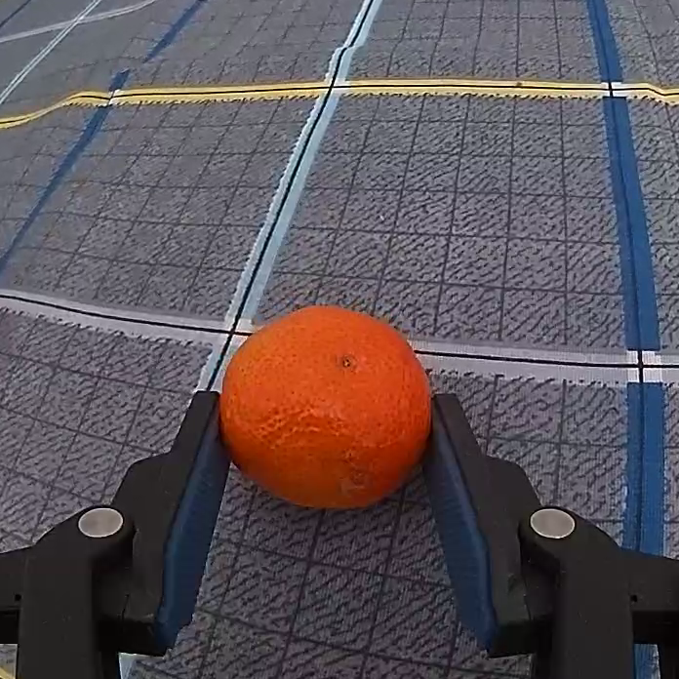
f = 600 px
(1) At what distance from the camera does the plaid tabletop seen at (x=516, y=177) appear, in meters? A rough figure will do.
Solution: 0.17 m from the camera.
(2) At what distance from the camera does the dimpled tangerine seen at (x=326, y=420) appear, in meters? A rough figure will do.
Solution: 0.10 m from the camera.
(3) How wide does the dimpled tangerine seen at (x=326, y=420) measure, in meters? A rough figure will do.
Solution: Close to 0.04 m.
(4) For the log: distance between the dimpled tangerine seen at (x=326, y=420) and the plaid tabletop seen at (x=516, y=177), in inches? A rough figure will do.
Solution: I get 4 in.
